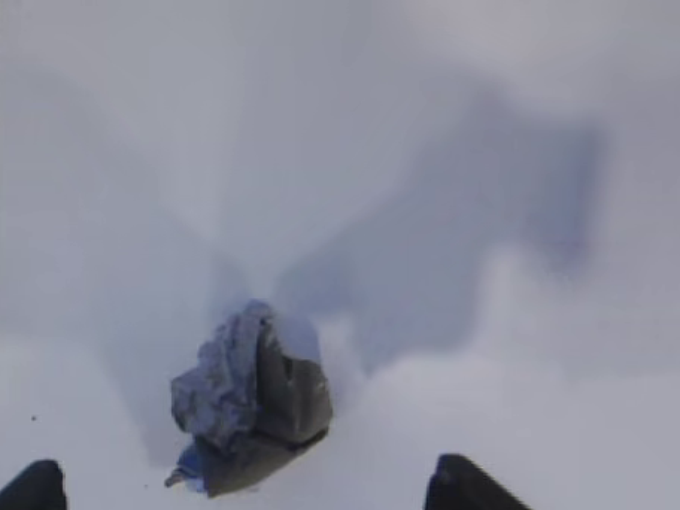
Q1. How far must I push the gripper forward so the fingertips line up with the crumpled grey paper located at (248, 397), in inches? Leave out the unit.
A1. 1.0

